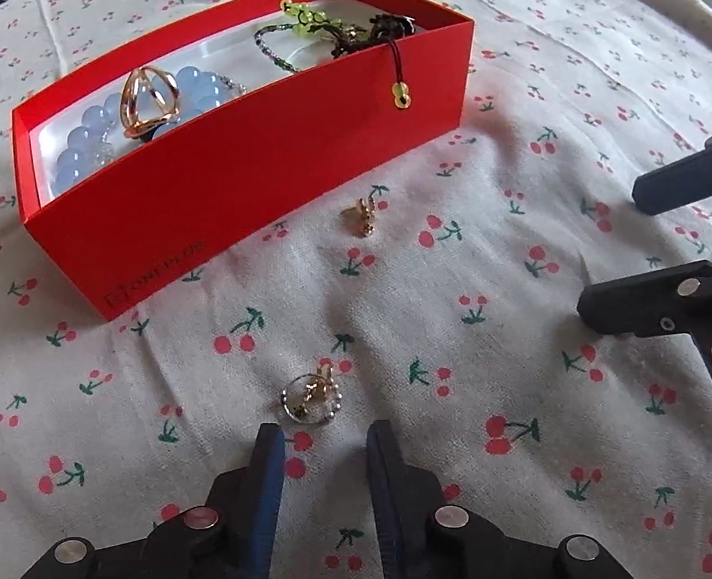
real distance point (356, 576) to point (35, 375): 12.8 centimetres
point (425, 85) distance from lens: 15.9 centimetres
spatial distance point (266, 514) to point (113, 478): 6.7 centimetres
point (151, 389) depth estimate: 12.4 centimetres
estimated depth of point (113, 478): 10.7 centimetres
viewer distance to point (35, 375): 12.0 centimetres
lens-to-point (356, 576) distance: 9.5 centimetres
point (266, 514) camera range: 7.5 centimetres
